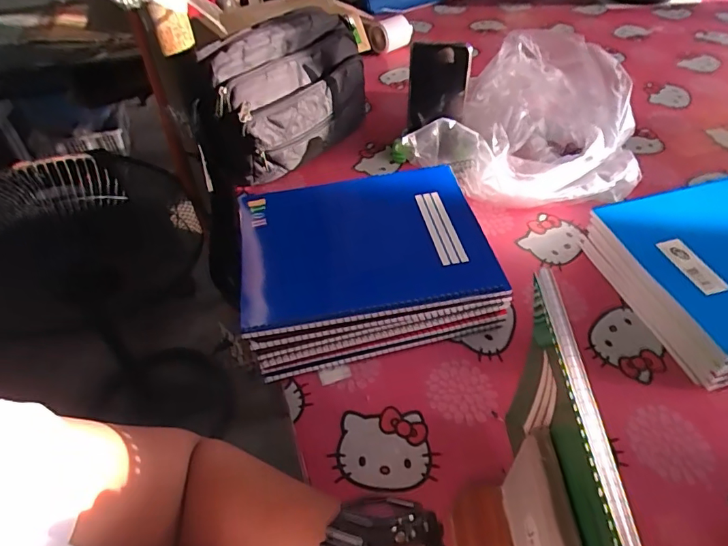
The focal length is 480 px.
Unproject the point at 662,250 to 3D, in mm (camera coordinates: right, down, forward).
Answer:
(301, -23, 484)

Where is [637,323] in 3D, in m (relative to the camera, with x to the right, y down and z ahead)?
(0.282, 0.052, 0.495)

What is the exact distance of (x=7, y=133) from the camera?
1.808 metres

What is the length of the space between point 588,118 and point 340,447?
552 millimetres

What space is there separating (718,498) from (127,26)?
5.810 feet

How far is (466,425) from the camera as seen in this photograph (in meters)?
0.434

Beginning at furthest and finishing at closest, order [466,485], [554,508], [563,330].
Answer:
1. [466,485]
2. [554,508]
3. [563,330]

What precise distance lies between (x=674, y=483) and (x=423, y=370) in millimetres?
225

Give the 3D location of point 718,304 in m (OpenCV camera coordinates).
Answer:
(0.324, 0.029, 0.439)

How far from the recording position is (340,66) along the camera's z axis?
0.674 meters

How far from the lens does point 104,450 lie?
0.263m

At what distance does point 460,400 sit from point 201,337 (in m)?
1.306

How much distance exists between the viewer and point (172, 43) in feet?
2.029

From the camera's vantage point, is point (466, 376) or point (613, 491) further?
point (466, 376)

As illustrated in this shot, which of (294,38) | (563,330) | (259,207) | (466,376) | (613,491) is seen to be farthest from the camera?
(294,38)

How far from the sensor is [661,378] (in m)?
0.452

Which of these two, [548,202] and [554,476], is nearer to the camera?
[554,476]

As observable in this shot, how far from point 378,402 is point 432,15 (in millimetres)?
1030

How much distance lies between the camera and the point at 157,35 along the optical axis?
1.980 ft

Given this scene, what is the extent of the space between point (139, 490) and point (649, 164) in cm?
72.4

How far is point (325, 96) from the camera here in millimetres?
659

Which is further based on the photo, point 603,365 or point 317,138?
point 317,138

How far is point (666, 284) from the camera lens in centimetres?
46.6
